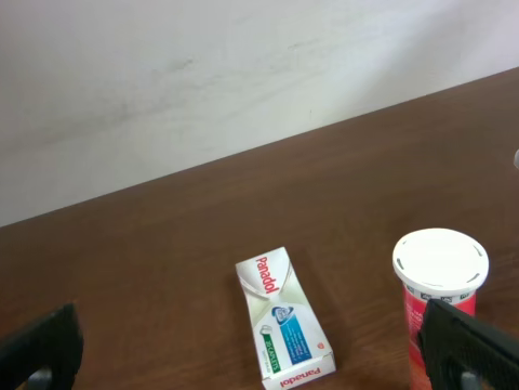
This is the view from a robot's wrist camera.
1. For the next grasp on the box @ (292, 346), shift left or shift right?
Right.
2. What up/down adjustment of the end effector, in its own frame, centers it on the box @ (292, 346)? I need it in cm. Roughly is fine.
13 cm down.
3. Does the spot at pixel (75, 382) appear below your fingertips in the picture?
Yes.
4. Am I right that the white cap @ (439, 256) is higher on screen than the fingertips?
Yes.
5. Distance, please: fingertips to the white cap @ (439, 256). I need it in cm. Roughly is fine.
9 cm.
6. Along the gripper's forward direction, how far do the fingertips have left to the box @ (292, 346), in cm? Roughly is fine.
10 cm.
